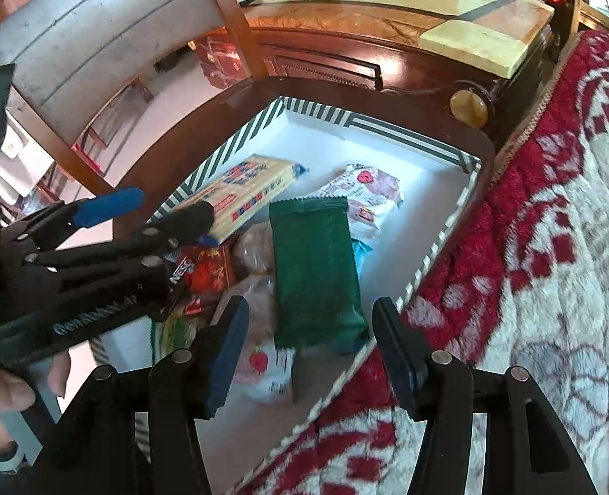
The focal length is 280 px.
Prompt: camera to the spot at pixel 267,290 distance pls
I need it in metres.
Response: approximately 0.166 metres

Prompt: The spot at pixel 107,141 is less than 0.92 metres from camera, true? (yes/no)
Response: no

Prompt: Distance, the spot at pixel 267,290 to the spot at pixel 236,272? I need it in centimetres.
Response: approximately 3.8 centimetres

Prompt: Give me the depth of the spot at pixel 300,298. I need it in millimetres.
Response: approximately 156 millimetres

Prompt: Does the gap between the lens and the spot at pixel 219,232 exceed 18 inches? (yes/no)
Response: no

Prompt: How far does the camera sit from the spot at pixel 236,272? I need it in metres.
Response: approximately 0.193 metres

